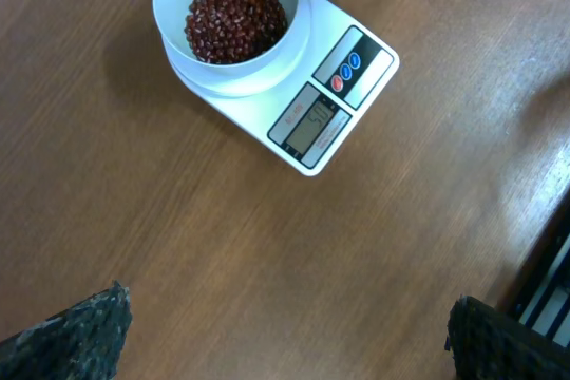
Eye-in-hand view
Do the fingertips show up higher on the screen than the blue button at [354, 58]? No.
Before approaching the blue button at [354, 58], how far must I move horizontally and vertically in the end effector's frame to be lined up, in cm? Shift 5.8 cm to the right and 4.1 cm up.
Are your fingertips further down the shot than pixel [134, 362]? No.
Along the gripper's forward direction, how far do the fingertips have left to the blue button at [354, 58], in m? Close to 0.290 m.
